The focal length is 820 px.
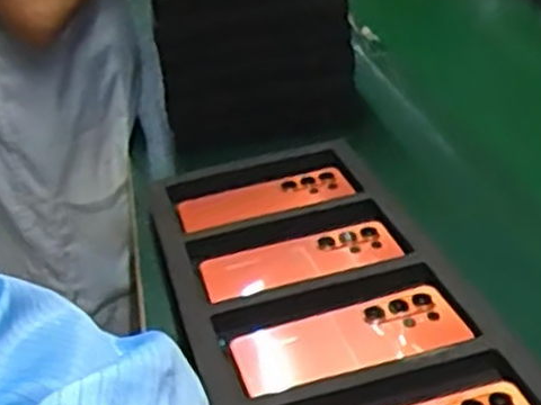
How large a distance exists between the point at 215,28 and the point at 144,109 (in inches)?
8.64

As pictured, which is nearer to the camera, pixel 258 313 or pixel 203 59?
pixel 258 313

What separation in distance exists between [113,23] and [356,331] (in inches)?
18.45

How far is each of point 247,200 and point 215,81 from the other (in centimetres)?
16.1

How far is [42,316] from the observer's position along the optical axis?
0.977 feet

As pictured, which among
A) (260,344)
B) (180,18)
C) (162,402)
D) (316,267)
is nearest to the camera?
(162,402)

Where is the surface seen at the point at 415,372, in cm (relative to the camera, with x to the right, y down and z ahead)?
(10.0, 11.8, 56.5)

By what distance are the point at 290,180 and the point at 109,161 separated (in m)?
0.236

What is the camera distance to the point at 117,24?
2.979 ft

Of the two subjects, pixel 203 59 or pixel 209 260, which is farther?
pixel 203 59

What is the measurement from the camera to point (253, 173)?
829mm

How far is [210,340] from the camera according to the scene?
0.628 m

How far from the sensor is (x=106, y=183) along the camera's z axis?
3.095 ft

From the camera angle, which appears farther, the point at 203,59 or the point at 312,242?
the point at 203,59

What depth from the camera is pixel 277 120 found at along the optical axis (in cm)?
89.8

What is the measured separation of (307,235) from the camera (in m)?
0.737

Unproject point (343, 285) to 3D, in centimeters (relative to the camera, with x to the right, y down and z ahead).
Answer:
(5.8, 6.6, 65.6)

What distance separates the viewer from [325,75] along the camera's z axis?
88.9 cm

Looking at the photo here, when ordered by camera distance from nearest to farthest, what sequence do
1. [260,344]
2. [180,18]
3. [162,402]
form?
1. [162,402]
2. [260,344]
3. [180,18]

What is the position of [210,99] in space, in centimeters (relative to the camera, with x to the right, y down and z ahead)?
(-6.6, -11.2, 88.8)

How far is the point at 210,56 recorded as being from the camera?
87.3 centimetres

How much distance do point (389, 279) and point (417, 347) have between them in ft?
0.262

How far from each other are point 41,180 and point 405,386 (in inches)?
19.68
